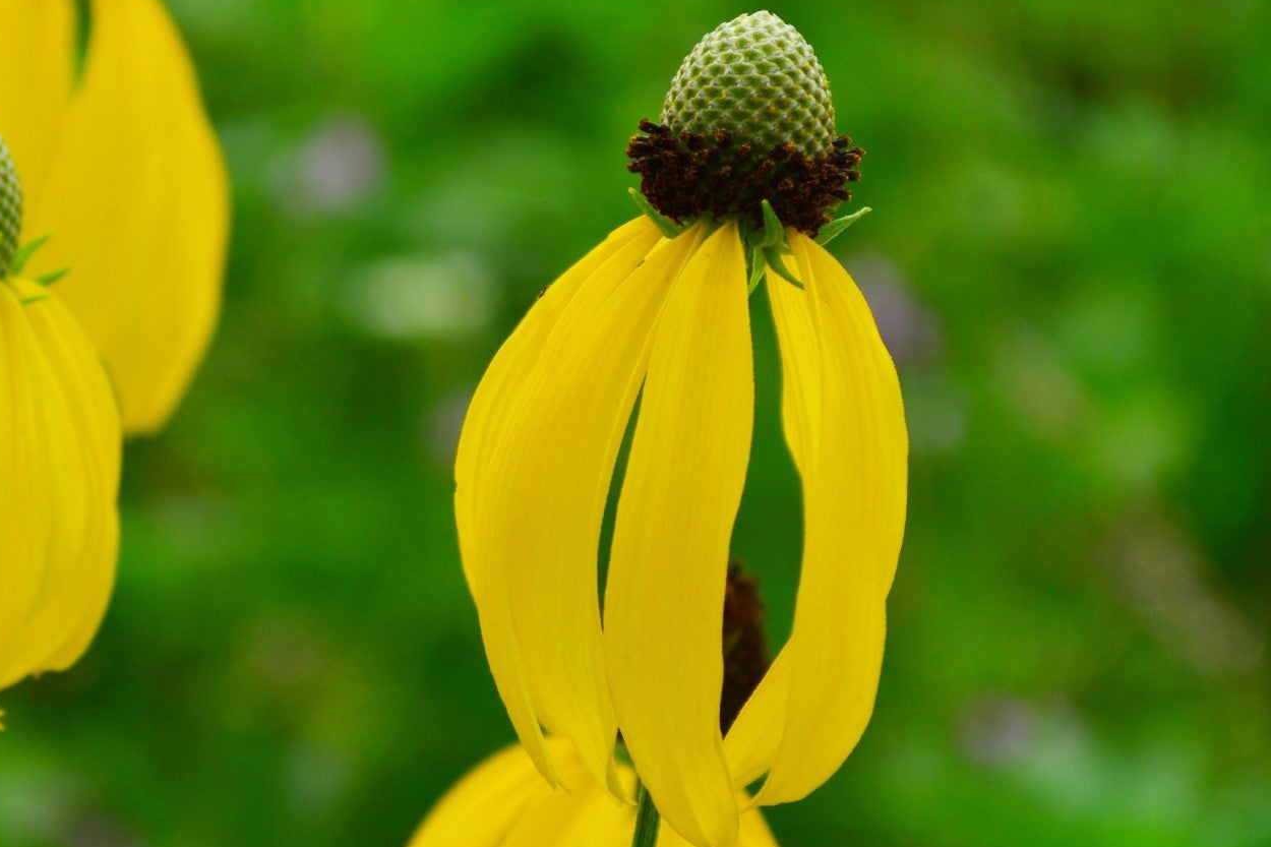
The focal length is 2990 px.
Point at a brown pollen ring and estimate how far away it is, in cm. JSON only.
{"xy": [740, 177], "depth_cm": 22.9}
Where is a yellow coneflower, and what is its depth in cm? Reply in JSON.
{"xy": [689, 451], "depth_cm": 21.7}
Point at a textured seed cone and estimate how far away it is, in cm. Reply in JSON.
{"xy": [746, 131], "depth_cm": 22.8}
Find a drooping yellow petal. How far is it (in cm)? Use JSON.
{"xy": [683, 545], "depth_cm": 21.7}
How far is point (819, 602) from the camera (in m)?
0.216
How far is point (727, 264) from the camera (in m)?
0.226
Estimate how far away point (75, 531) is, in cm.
24.2
